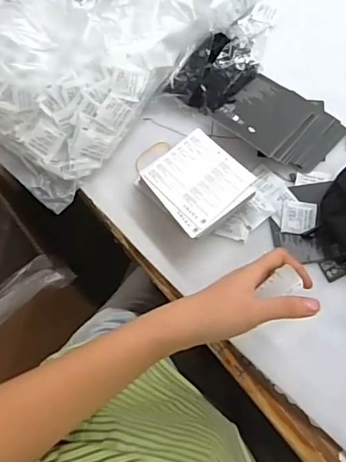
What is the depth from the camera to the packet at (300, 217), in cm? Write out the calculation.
Edge pixels: (281, 217), (316, 217)
True size across the line of sight ≈ 4.2 cm
Size in pixels = 316 − 281 = 35 px
Focal length ≈ 450 px
Distance = focal length × true size / size in pixels = 450 × 4.2 / 35 = 54.0 cm
